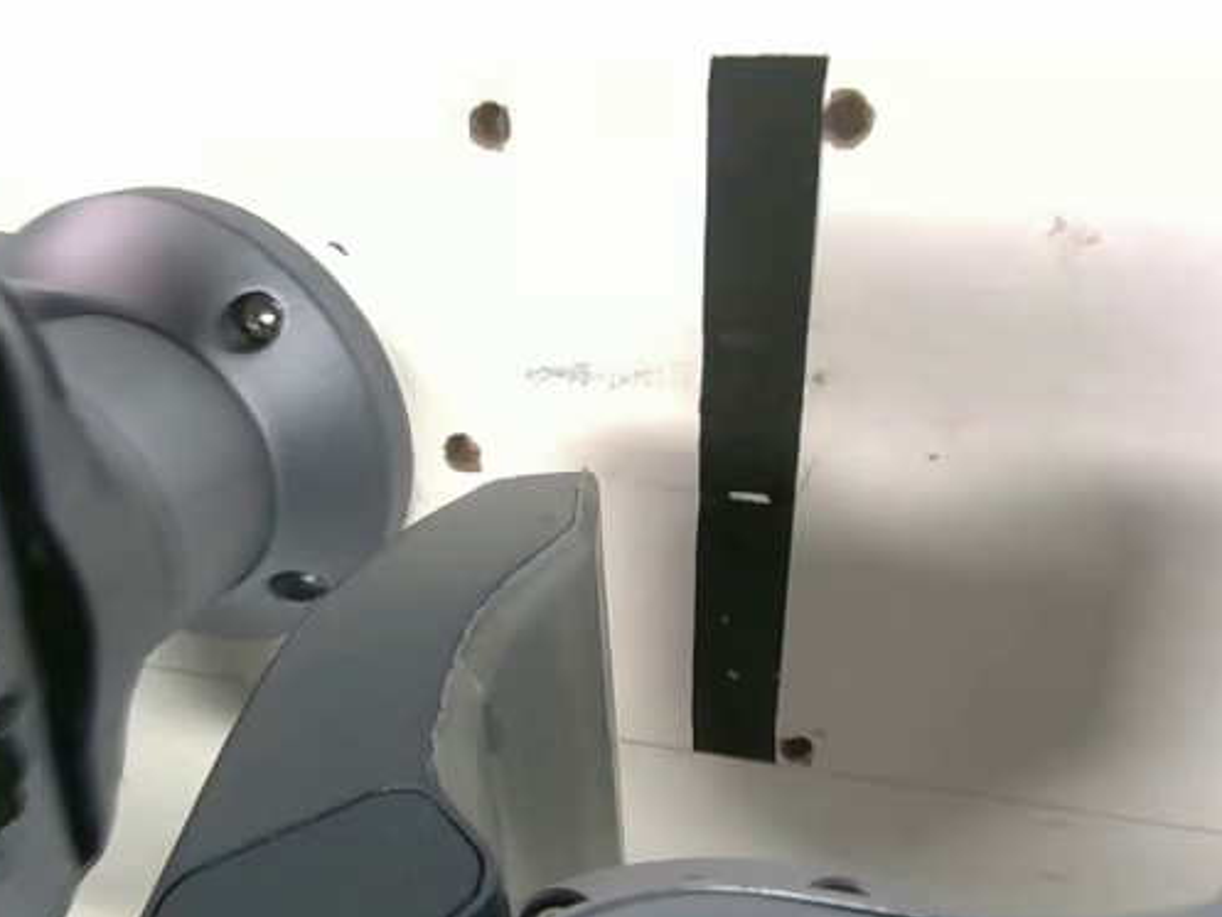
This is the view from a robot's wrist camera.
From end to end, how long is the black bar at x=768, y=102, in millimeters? approx. 147 millimeters
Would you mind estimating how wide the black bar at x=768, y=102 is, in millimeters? approx. 19 millimeters
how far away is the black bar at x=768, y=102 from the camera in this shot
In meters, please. approx. 0.16 meters
